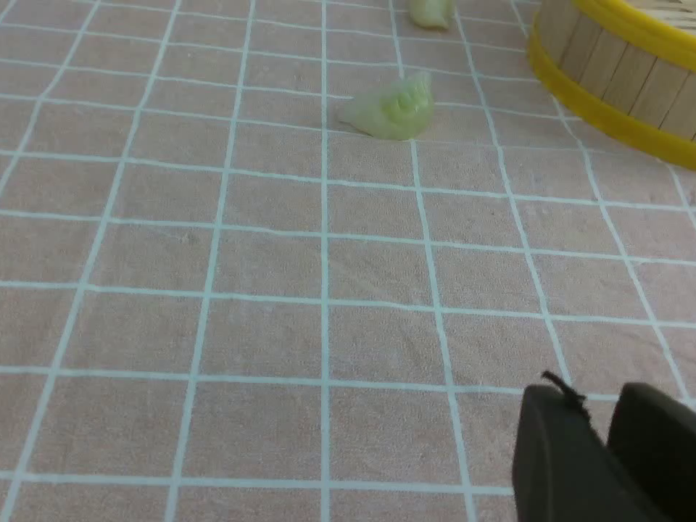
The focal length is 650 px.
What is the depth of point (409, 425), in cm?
24.1
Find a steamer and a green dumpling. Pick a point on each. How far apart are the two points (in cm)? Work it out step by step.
Steamer: pixel (660, 95), depth ≈ 36.1 cm
Green dumpling: pixel (395, 111), depth ≈ 35.9 cm
Gap in the image plane ≈ 14.6 cm
Depth gap = 36.1 - 35.9 = 0.2 cm
Distance = sqrt(gap in the image plane^2 + depth gap^2) = sqrt(14.6^2 + 0.2^2) = 14.6 cm
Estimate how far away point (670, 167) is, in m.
0.374
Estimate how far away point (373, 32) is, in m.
0.448
